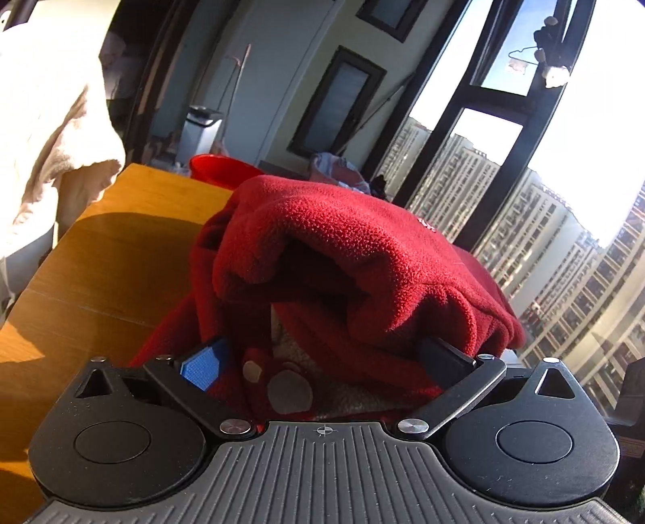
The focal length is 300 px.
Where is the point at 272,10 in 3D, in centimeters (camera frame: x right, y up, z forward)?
(-38.1, 191.6, 164.0)

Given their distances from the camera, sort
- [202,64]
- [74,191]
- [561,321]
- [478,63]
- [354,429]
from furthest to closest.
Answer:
[202,64] > [478,63] > [561,321] > [74,191] > [354,429]

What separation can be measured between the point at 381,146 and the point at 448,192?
1002mm

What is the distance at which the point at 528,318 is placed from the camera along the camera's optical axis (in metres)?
1.004

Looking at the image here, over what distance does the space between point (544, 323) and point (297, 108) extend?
221.9 cm

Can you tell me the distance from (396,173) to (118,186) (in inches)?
82.53

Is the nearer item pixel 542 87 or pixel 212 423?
pixel 212 423

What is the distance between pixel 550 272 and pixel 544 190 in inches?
14.25

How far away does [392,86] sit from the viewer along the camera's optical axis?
2.158m

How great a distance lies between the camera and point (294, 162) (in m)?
2.462

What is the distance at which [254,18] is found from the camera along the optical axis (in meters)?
1.656

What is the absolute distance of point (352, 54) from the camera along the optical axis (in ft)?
6.458

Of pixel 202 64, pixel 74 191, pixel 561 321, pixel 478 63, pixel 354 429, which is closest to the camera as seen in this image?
pixel 354 429

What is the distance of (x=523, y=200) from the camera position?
111.0 cm

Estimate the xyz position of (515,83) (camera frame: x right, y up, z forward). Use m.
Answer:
(1.031, 0.976, 1.152)

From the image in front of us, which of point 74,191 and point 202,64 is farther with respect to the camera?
point 202,64

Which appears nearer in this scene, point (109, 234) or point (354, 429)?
point (354, 429)

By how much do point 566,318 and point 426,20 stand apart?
8.099 feet

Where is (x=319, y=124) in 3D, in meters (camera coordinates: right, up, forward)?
(-0.032, 1.153, 2.299)

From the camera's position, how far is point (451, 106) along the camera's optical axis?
164.8cm

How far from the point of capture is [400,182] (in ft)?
6.788

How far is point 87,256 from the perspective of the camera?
192mm

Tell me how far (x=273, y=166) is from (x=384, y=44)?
1416 millimetres
